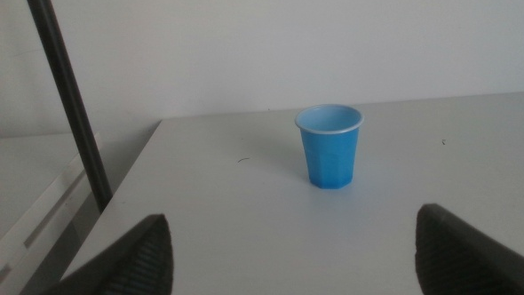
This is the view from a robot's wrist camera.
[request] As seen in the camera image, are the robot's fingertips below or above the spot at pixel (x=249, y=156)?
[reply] below
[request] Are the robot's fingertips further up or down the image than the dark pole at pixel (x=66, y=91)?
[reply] down
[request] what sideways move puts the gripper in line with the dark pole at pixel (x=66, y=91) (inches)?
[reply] 8.5 inches left
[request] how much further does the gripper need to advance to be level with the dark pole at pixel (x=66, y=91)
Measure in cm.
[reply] 28.8 centimetres
